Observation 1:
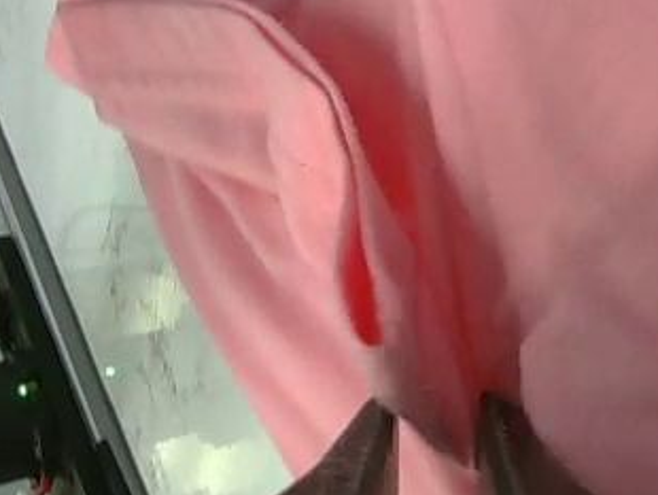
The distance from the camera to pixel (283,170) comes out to 17.3 centimeters.
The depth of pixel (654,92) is 10.9 centimeters.
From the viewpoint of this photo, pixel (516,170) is 13.3 centimeters away.
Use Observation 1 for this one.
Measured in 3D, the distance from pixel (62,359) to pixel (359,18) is 31.1 centimeters.
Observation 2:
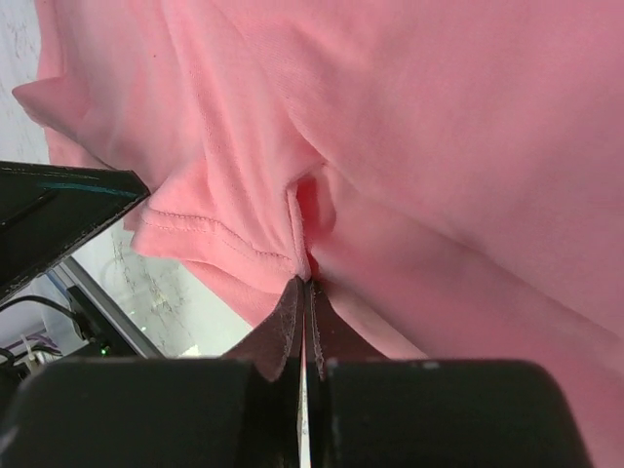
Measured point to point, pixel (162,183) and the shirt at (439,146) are 13.8 centimeters apart.
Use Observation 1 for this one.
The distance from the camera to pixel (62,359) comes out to 42.9 centimeters.
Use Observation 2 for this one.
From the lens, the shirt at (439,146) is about 9.7 centimeters away.
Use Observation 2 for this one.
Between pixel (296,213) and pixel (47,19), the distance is 21.0 centimeters.
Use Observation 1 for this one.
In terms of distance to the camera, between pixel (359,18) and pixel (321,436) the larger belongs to pixel (321,436).
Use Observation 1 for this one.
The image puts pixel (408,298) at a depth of 14.7 centimeters.
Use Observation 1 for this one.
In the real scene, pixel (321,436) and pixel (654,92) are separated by 11.9 centimeters, point to point.
